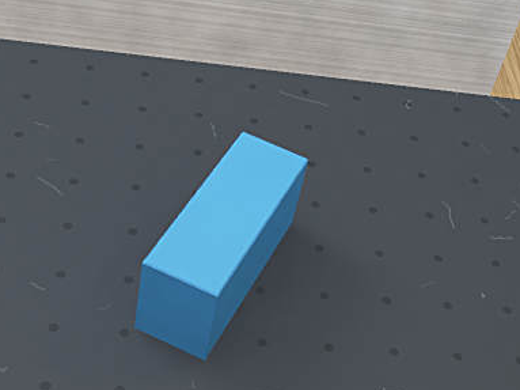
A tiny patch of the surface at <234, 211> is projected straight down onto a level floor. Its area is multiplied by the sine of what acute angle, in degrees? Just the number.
90
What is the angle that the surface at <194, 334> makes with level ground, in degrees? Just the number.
90
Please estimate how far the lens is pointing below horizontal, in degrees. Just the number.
43
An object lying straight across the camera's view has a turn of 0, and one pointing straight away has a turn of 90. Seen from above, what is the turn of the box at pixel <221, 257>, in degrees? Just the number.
66
